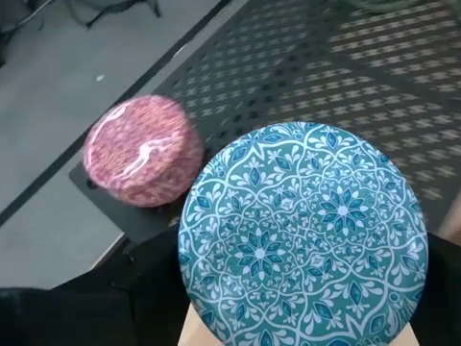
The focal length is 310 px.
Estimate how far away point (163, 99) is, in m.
0.182
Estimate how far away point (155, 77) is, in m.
1.680
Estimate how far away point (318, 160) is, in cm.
8.0
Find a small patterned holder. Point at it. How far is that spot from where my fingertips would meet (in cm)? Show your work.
Where the fingertips would meet: at (292, 230), depth ≈ 11.0 cm
Small patterned holder: at (143, 144), depth ≈ 16.9 cm
Ahead = object depth − fingertip depth = 16.9 − 11.0 = 5.9 cm
Right of the fingertips ≈ -7.5 cm
Down from the fingertips ≈ -3.6 cm
Distance = √(ahead² + right² + down²) = √(5.9² + (-7.5)² + (-3.6)²) = 10.2 cm
